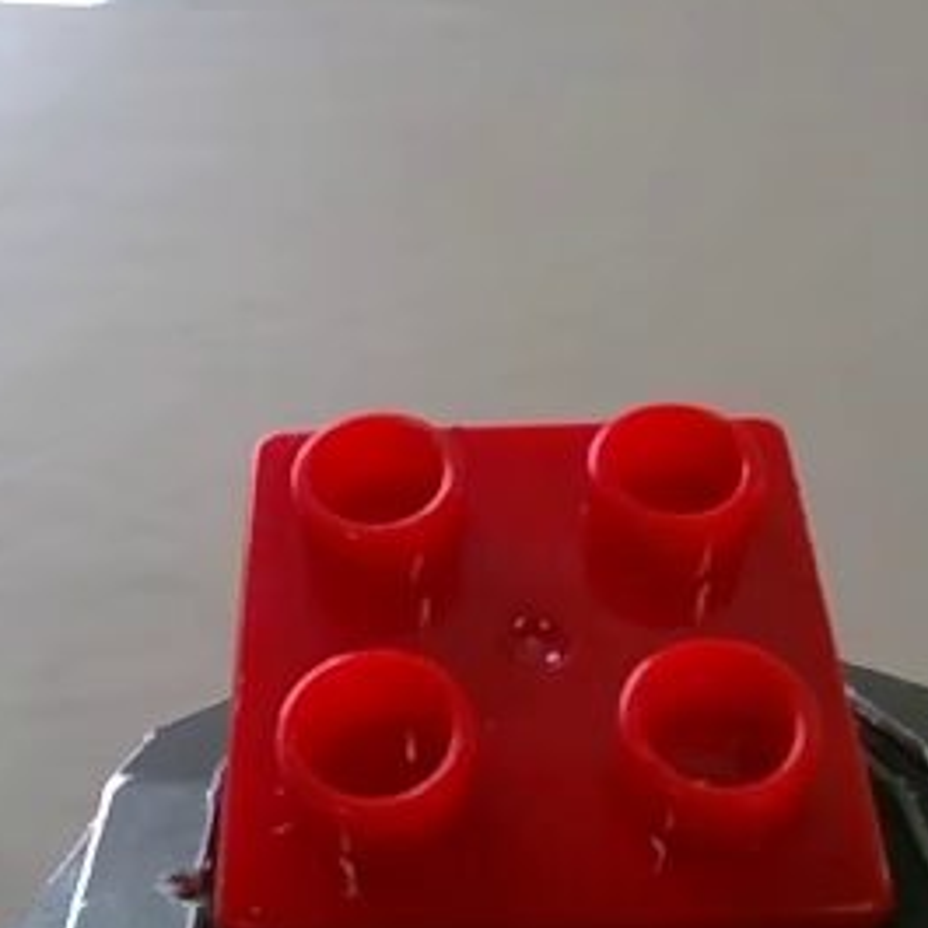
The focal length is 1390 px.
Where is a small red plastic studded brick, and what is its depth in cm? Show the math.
Location: (551, 884)
Edge pixels: (225, 786), (863, 770)
Span in the image = √((863 - 225)² + (786 - 770)²) = 638 px
Real span ≈ 3.2 cm
Distance = focal length × real span / span in the image = 1390 × 3.2 / 638 = 7.0 cm
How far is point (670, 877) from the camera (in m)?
0.064
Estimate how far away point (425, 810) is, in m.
0.063
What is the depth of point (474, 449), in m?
0.082
